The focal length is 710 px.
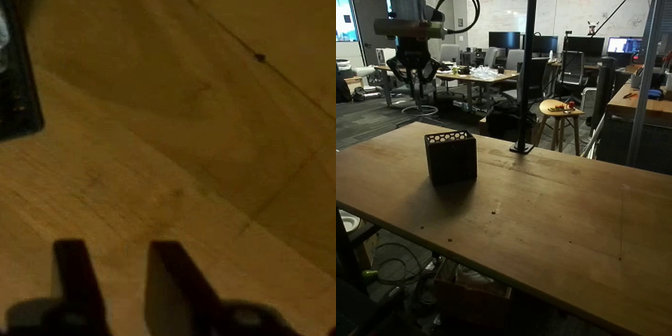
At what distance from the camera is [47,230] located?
0.43 meters

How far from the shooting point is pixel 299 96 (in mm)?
439

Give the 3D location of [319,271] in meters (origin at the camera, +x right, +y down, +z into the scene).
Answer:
(0.093, 0.067, 0.491)

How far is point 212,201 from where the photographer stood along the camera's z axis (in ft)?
1.49

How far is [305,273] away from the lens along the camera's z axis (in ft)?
1.61

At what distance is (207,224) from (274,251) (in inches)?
1.92

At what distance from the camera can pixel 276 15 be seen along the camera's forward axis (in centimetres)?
41.7

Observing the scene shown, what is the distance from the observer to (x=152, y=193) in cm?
44.1

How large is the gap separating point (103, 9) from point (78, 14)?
1.3 centimetres

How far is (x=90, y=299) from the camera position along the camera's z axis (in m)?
0.14

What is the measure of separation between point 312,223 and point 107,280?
13.0 centimetres

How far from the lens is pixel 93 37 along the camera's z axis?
0.40 meters

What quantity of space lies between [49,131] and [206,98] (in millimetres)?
91

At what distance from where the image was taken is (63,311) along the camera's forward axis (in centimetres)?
12.7

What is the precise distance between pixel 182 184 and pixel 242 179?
0.118 ft

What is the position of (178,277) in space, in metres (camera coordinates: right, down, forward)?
(0.002, 0.023, 0.153)

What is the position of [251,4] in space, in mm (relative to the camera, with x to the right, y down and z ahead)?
(42, -88, 411)
